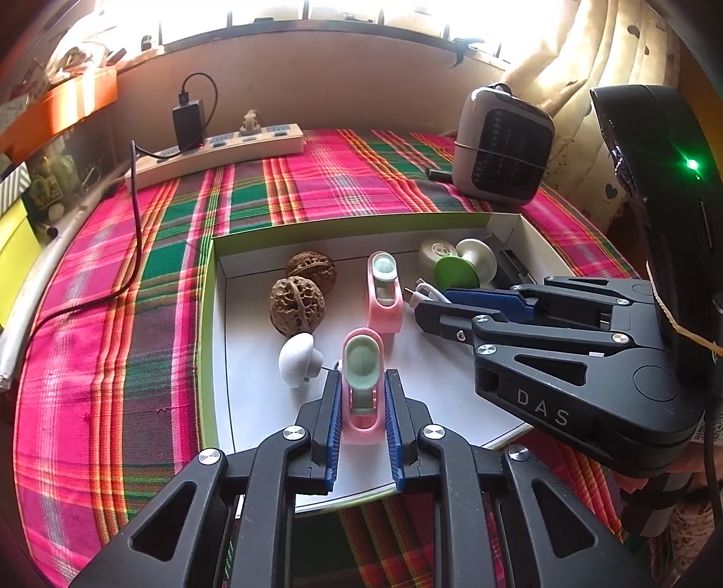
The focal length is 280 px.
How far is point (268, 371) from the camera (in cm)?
13.4
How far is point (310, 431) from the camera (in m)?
0.08
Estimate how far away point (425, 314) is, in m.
0.15
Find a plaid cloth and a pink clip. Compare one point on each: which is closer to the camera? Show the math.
Plaid cloth: at (136, 360), depth ≈ 12.6 cm
Pink clip: at (362, 421), depth ≈ 10.4 cm
Comparison: 10.4 < 12.6
Closer: pink clip
